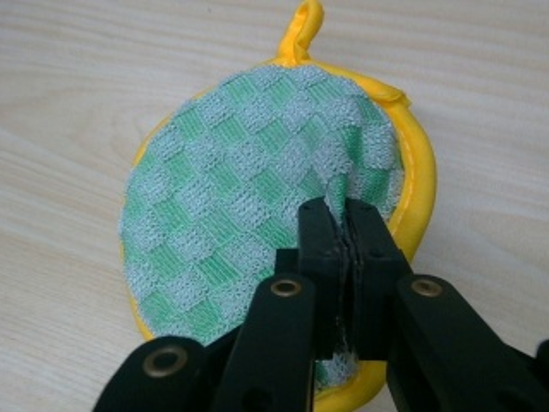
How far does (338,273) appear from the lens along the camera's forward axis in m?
0.077

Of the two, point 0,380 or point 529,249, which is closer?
point 529,249

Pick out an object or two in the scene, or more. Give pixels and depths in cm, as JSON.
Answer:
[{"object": "pot holder", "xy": [256, 187], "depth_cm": 11.5}]

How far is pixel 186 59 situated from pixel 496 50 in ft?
0.490

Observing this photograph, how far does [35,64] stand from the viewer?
0.208m

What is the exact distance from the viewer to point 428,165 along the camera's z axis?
0.414ft

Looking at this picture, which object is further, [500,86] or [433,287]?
[500,86]

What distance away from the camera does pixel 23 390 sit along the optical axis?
162 millimetres

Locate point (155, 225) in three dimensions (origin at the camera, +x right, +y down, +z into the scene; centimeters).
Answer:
(-3.9, 0.7, 12.6)

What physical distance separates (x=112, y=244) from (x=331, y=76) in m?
0.119

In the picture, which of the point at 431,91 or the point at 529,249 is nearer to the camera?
the point at 529,249

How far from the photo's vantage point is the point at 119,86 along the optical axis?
19.4 cm

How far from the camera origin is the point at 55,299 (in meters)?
0.170

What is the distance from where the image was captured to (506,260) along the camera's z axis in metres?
0.140

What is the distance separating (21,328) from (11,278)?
23 mm

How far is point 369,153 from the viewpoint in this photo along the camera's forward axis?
0.387 ft

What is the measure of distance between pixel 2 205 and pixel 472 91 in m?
0.227

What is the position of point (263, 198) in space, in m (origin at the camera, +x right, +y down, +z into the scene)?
(-0.003, -0.002, 0.113)
